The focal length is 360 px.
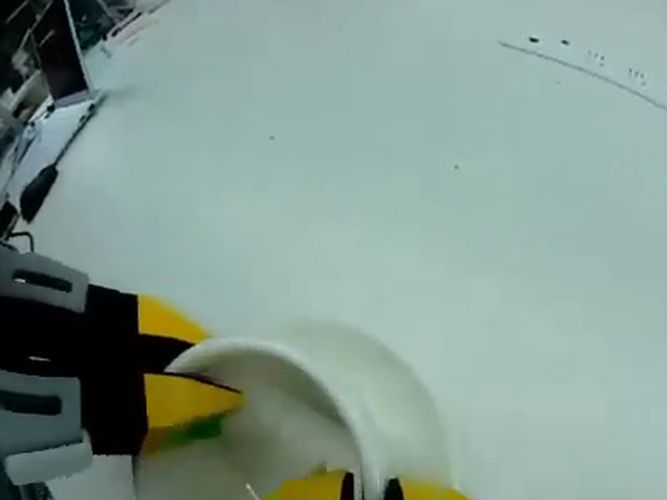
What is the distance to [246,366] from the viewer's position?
118 mm

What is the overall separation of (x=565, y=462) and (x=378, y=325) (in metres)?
0.119

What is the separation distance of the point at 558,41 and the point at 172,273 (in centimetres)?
40.0

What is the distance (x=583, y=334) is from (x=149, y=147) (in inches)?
16.54

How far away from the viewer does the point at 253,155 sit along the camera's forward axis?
27.4 cm

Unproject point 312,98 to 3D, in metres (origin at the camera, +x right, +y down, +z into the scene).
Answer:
(-0.020, -0.132, 0.289)

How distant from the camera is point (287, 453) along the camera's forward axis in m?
0.122

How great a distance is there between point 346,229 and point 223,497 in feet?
0.520

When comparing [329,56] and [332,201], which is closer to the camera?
[332,201]

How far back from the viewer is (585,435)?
4.74 inches

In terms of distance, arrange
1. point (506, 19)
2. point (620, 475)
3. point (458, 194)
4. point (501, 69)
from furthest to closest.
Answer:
point (506, 19) → point (501, 69) → point (458, 194) → point (620, 475)

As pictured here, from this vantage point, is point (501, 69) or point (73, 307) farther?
point (501, 69)

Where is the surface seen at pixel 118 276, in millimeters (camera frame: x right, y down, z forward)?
(-186, 16, 268)

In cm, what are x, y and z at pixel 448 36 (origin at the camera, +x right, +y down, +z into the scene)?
(10.3, -21.3, 28.8)

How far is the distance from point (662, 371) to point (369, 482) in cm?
16.4

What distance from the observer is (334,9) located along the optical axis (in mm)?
381

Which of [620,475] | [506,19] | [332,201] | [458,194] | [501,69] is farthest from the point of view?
[506,19]

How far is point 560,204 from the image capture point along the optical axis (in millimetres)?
180

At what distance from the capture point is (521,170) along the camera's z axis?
0.648 feet

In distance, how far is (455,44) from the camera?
0.279 m

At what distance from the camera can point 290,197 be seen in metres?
0.240

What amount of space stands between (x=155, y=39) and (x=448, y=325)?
808mm

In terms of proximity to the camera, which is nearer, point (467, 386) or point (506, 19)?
point (467, 386)
